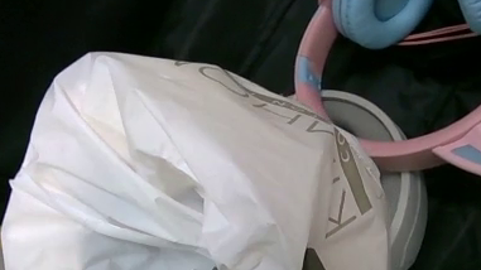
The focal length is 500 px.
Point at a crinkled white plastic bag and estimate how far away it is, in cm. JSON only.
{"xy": [162, 181], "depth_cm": 13.7}
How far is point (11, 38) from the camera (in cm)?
39.2
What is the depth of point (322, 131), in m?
0.166
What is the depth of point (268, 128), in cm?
14.9
